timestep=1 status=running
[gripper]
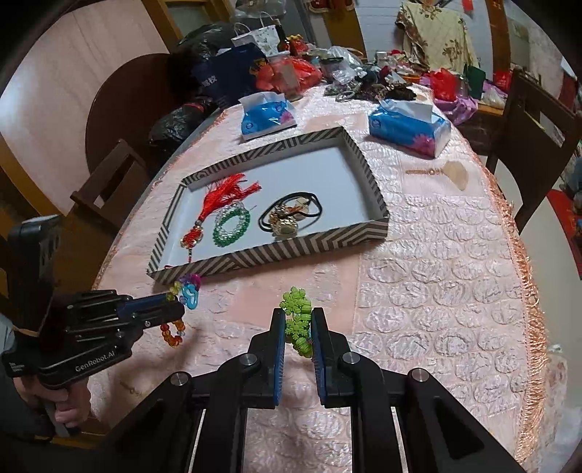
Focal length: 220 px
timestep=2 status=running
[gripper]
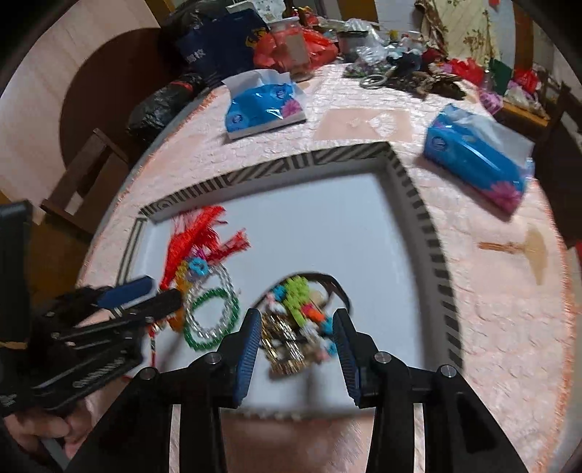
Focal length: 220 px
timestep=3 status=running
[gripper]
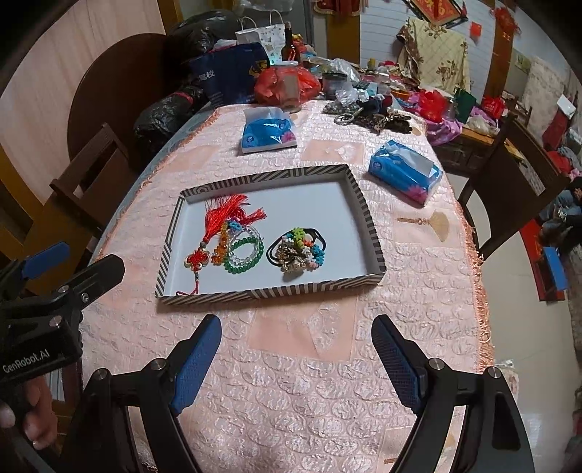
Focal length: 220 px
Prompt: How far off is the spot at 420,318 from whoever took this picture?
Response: Somewhere near 267 mm.

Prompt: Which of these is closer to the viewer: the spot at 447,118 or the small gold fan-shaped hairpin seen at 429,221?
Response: the small gold fan-shaped hairpin seen at 429,221

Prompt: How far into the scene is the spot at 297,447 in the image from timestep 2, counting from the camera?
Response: Estimated at 128 mm.

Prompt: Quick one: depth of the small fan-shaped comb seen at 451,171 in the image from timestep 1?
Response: Its depth is about 259 mm.

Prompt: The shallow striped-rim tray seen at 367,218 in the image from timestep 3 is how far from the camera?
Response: Depth: 325 mm.

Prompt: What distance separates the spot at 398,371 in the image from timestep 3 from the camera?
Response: Roughly 80 mm.

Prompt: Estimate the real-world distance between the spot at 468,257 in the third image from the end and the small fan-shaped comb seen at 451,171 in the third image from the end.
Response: It's about 152 mm.

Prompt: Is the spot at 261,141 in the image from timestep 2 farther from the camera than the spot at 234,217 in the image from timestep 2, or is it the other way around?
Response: The spot at 261,141 in the image from timestep 2 sits farther back.

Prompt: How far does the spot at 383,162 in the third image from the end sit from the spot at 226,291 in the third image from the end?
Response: About 297 mm.

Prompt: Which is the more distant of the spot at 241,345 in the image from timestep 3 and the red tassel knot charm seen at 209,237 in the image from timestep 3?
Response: I think the red tassel knot charm seen at 209,237 in the image from timestep 3.

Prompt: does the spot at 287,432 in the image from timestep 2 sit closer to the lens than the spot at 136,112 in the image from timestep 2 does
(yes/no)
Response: yes

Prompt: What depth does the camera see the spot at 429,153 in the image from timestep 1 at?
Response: I'd estimate 286 mm.

